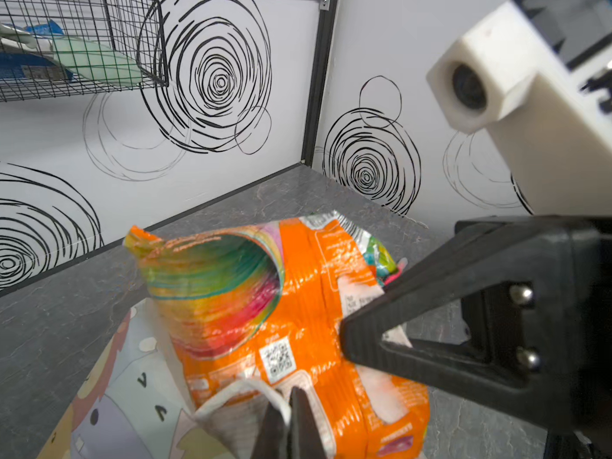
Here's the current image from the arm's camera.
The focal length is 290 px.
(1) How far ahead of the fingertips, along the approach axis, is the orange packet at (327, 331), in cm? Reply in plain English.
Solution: Something like 2.9 centimeters.
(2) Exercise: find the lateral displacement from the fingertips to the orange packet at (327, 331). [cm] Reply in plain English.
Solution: Roughly 1.6 centimeters to the right for the orange packet at (327, 331).
